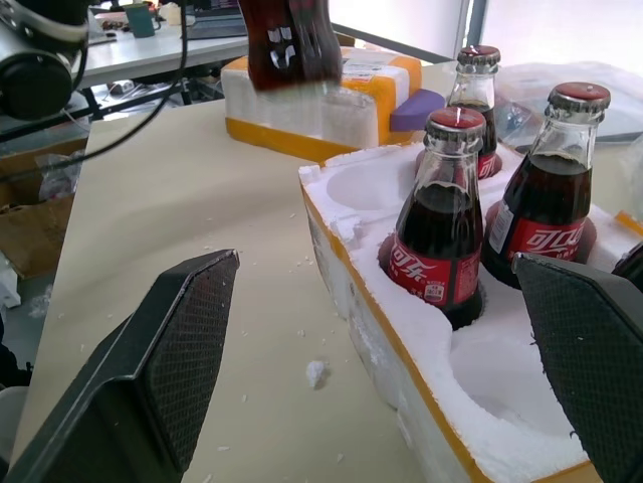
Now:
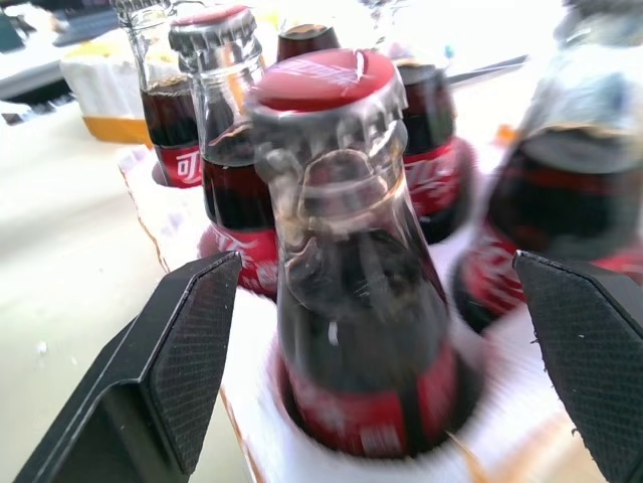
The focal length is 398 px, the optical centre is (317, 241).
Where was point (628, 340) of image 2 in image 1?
on the gripper
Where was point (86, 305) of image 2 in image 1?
hidden
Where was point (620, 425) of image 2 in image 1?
on the gripper
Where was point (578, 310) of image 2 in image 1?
on the gripper
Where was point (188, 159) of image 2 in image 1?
hidden
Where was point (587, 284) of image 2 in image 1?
on the gripper
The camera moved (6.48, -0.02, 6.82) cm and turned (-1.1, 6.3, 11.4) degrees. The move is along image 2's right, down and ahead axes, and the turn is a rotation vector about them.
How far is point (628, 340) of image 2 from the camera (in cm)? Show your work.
Same point in image 1: it moves with the camera, so can't triangulate
Estimated depth ≈ 6.6 cm
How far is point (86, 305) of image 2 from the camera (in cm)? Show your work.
Same point in image 1: hidden, so can't triangulate
Estimated depth ≈ 30.9 cm
